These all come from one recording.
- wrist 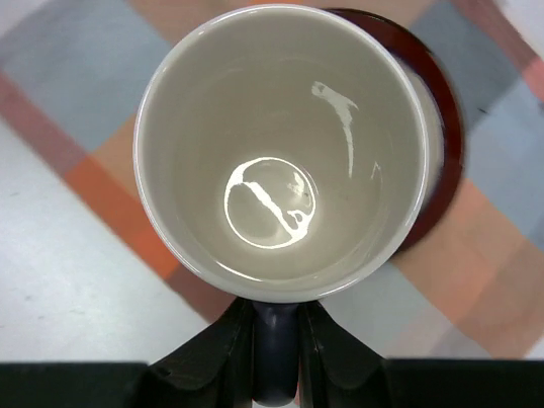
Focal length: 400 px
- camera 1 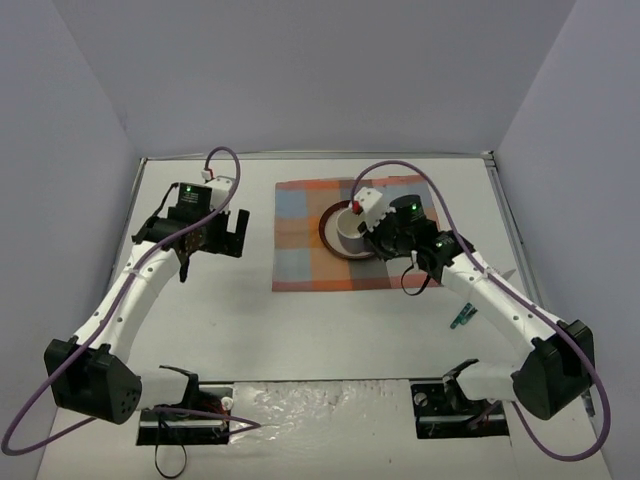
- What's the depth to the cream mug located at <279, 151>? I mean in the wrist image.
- From the look of it, the cream mug located at <279, 151> is 0.146m from the camera.
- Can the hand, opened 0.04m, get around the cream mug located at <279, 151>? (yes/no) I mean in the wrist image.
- no
